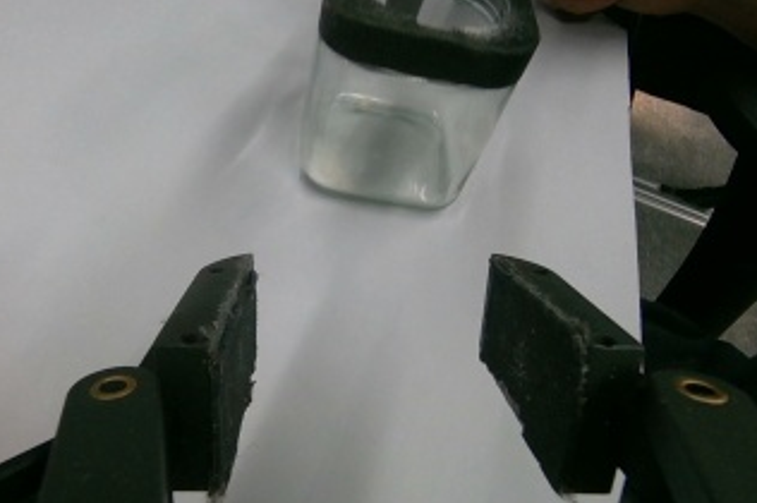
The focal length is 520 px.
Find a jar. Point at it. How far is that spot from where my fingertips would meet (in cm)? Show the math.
Where the fingertips would meet: pixel (373, 293), depth ~ 11.2 cm
Jar: pixel (415, 99), depth ~ 18.0 cm
Forward = object depth - fingertip depth = 18.0 - 11.2 = 6.8 cm
Right of the fingertips ~ 2.1 cm
Down from the fingertips ~ -6.3 cm
Distance = sqrt(forward**2 + right**2 + down**2) = sqrt(6.8**2 + 2.1**2 + (-6.3)**2) = 9.5 cm
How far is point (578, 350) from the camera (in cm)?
7.4
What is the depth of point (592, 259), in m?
0.228
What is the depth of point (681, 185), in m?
1.426
